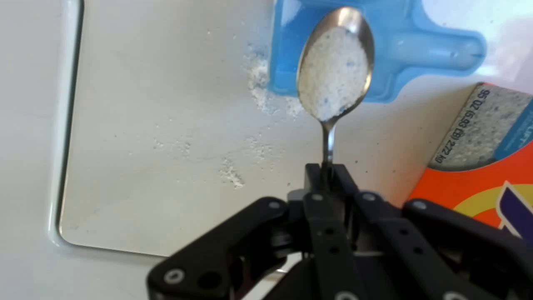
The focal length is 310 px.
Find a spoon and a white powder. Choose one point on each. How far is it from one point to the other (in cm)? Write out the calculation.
Spoon: at (328, 140), depth ≈ 16.6 cm
White powder: at (334, 73), depth ≈ 15.1 cm
Difference in the image plane ≈ 3.3 cm
Depth difference = 16.6 - 15.1 = 1.5 cm
Total distance = √(difference in the image plane² + depth difference²) = √(3.3² + 1.5²) = 3.6 cm
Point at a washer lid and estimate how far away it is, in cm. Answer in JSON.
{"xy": [125, 200], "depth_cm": 22.5}
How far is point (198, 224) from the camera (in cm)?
24.5
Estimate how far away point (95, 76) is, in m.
0.19
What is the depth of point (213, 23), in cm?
19.0
